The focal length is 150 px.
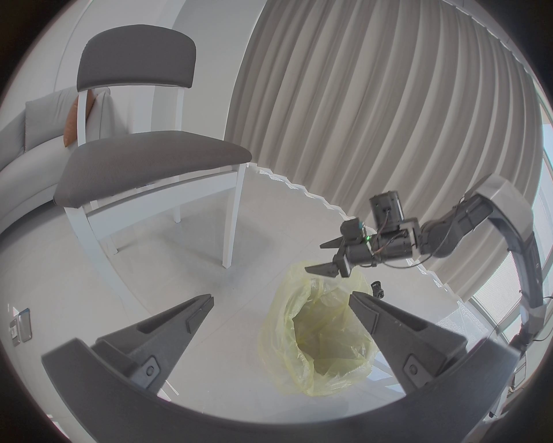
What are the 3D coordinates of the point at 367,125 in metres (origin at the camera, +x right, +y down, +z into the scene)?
(0.729, -0.766, 0.949)

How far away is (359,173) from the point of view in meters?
1.154

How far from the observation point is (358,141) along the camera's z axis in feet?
3.404

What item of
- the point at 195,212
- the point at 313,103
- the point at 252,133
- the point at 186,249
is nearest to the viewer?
the point at 186,249

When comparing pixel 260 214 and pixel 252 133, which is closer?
pixel 260 214

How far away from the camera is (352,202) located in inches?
48.28

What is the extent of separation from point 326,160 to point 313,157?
15.6 cm

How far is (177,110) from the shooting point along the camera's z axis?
422mm

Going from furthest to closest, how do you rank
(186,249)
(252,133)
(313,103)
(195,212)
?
1. (252,133)
2. (313,103)
3. (195,212)
4. (186,249)

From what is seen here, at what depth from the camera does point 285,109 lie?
1.326 metres

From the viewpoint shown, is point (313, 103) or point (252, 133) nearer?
point (313, 103)

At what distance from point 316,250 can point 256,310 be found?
489 millimetres

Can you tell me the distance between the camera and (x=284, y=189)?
144.8 centimetres

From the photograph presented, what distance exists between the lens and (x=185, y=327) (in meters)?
0.062

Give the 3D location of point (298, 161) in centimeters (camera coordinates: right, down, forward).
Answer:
(21.8, -60.5, 143.0)

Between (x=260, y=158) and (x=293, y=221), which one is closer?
(x=293, y=221)

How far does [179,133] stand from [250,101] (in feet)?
5.214

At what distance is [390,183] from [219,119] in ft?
6.831

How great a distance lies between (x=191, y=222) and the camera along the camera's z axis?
2.390ft

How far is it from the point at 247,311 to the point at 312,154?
4.579 ft

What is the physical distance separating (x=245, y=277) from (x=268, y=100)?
5.664ft

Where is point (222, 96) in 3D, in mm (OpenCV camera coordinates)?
(-679, -1579, 1478)

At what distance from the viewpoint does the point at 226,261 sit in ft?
1.836
